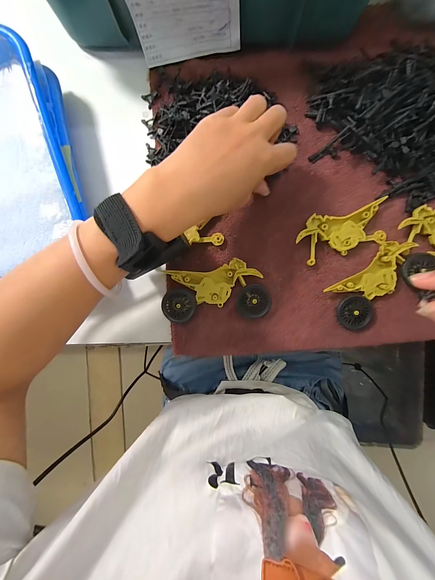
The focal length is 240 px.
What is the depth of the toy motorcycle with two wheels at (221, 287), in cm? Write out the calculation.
Edges: (161, 306), (269, 298)
True span ≈ 12.1 cm
Span in the image = √((269 − 161)² + (306 − 298)²) = 108 px
Distance from the camera = focal length × true span / span in the image = 240 × 12.1 / 108 = 26.9 cm
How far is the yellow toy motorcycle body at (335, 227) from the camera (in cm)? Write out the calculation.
Edges: (307, 264), (386, 196)
True span ≈ 11.5 cm
Span in the image = √((386 − 307)² + (264 − 196)²) = 104 px
Distance from the camera = focal length × true span / span in the image = 240 × 11.5 / 104 = 26.5 cm
